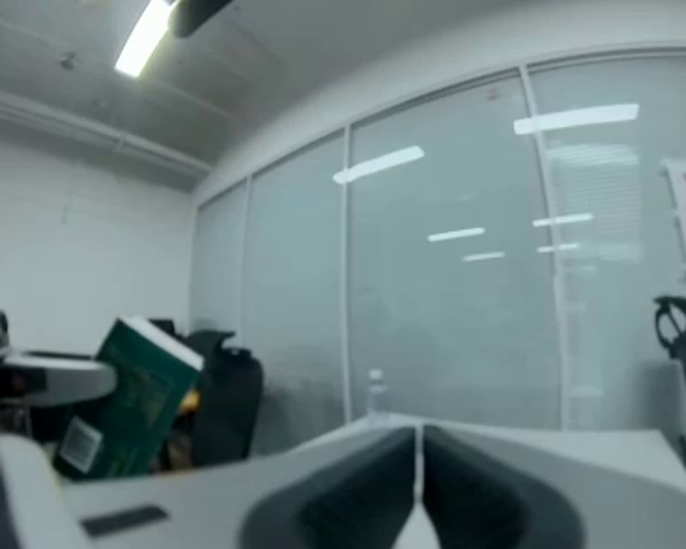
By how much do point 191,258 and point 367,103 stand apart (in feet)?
8.068

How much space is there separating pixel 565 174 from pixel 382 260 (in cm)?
96.0

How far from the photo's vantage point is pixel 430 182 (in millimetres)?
1322

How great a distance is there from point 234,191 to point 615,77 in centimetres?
289.1

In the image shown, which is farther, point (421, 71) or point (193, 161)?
point (193, 161)

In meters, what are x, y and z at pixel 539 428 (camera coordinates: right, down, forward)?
(0.756, 0.628, 0.843)

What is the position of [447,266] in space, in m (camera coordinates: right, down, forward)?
(0.469, -0.042, 1.209)

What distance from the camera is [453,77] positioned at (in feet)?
4.263

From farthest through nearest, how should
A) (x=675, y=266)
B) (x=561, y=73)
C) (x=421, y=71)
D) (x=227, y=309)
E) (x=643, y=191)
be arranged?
(x=227, y=309)
(x=421, y=71)
(x=561, y=73)
(x=643, y=191)
(x=675, y=266)

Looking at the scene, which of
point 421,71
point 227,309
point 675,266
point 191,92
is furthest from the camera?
point 191,92

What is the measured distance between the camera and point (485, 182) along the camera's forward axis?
1136 mm

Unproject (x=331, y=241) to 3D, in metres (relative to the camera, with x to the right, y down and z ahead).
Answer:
(-0.069, -0.195, 1.704)

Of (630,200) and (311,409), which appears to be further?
(311,409)

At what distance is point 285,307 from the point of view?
75.38 inches

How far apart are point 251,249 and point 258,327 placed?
621 millimetres

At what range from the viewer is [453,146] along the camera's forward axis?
4.144 feet

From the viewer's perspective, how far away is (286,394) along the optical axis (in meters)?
1.830

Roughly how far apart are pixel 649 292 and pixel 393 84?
70.24 inches

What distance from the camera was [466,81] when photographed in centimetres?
124.1

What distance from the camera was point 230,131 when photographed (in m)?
2.947

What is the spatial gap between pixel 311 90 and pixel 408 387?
228.5 centimetres

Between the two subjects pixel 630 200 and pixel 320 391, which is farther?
pixel 320 391

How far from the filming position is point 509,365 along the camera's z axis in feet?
3.179
